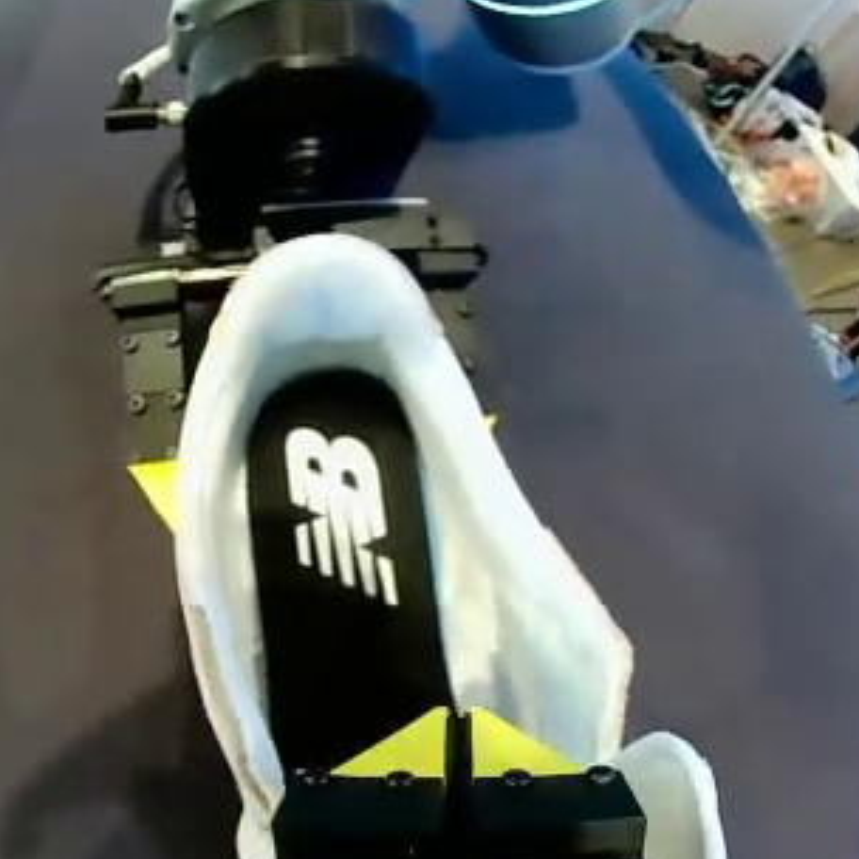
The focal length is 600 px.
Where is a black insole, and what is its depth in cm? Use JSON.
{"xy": [357, 665], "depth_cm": 17.4}
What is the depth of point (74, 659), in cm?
18.0
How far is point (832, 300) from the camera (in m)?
1.670
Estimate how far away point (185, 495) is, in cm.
13.3
